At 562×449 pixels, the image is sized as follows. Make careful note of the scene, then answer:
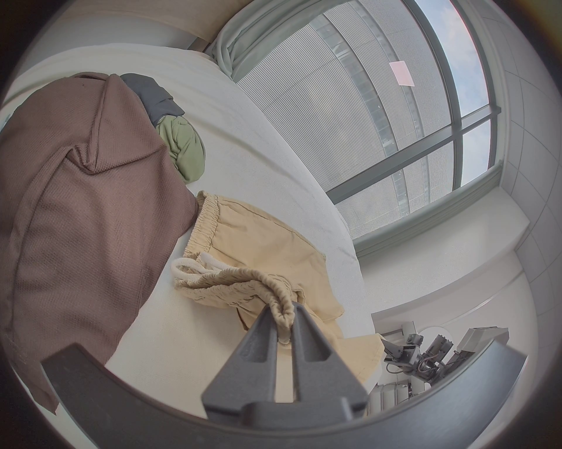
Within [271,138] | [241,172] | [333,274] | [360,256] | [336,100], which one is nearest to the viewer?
[241,172]

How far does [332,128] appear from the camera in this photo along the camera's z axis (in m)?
1.067

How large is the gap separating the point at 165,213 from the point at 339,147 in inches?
54.54

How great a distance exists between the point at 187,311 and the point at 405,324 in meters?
2.578

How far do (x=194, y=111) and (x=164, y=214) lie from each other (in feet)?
1.040

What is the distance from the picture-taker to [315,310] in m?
0.305

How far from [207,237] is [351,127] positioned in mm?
1367

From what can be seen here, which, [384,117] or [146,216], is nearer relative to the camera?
[146,216]

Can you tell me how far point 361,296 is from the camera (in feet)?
2.825

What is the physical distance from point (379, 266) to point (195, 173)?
2227 mm

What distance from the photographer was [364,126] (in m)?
1.032

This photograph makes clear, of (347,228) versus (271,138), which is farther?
(347,228)

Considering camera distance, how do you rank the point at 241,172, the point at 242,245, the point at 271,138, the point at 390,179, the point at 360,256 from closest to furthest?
the point at 242,245, the point at 241,172, the point at 271,138, the point at 390,179, the point at 360,256

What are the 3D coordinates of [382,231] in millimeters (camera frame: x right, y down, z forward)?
(1224, 81, 1627)

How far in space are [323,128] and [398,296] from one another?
202.8 cm

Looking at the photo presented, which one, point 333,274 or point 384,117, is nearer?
point 333,274

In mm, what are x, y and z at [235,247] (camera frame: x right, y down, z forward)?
(-64, 32, 209)

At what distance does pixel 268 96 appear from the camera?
34.88 inches

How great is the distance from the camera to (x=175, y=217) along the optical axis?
0.171 metres

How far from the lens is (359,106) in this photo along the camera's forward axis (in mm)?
917

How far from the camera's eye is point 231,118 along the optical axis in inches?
17.46

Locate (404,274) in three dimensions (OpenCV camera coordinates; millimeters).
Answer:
(1558, 617, 1522)

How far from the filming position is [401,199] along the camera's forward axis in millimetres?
1435
